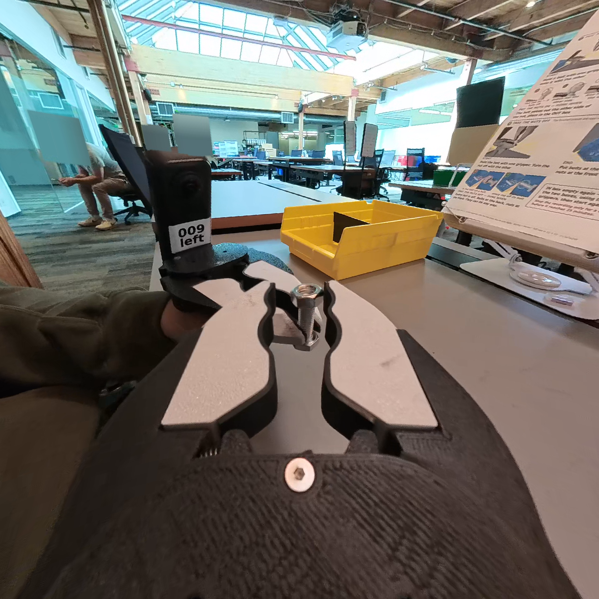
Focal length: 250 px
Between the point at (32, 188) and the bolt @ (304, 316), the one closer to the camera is the bolt @ (304, 316).
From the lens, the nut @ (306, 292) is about 13.9 cm away.
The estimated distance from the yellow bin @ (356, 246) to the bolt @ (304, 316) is 33.7 cm.
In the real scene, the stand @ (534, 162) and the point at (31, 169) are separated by 615.9 cm, point to point.
